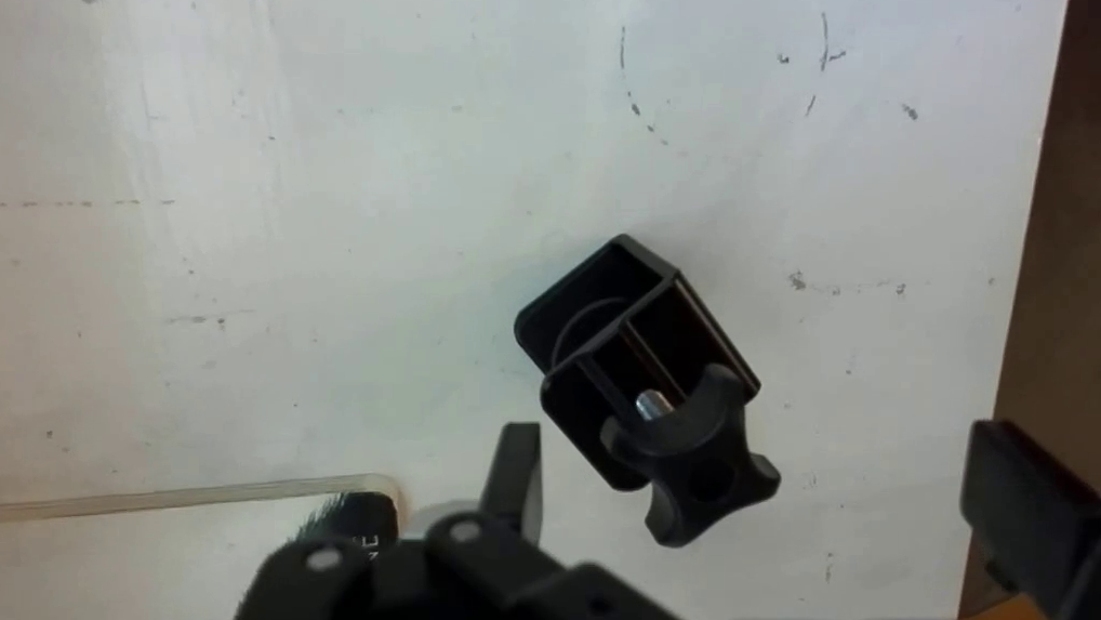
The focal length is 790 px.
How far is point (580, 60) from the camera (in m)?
0.26
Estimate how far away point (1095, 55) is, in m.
1.29
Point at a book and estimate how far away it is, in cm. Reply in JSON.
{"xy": [183, 554], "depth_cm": 27.3}
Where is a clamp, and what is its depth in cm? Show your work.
Pixel: (646, 367)
Edges: (577, 449), (730, 339)
Span in the image = √((730 - 577)² + (449 - 339)²) = 188 px
Real span ≈ 5.4 cm
Depth = focal length · real span / span in the image = 790 · 5.4 / 188 = 22.7 cm
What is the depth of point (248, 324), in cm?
26.1
